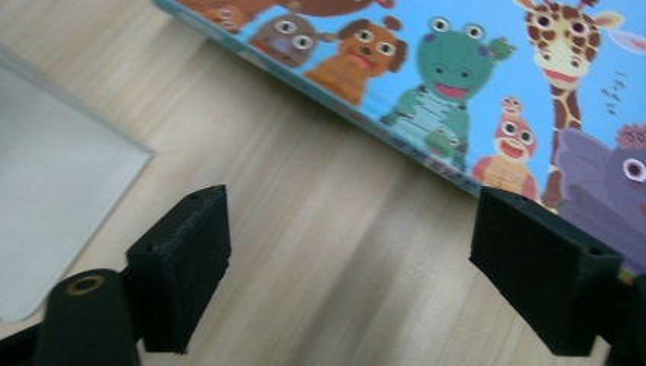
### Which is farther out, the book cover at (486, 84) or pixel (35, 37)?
The more distant is pixel (35, 37).

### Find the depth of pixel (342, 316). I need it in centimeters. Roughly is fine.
Approximately 14 cm.

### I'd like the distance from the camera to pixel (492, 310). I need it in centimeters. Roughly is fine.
Depth: 14 cm.

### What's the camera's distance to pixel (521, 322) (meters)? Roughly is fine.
Looks like 0.14 m.

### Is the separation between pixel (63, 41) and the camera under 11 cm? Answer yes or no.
No

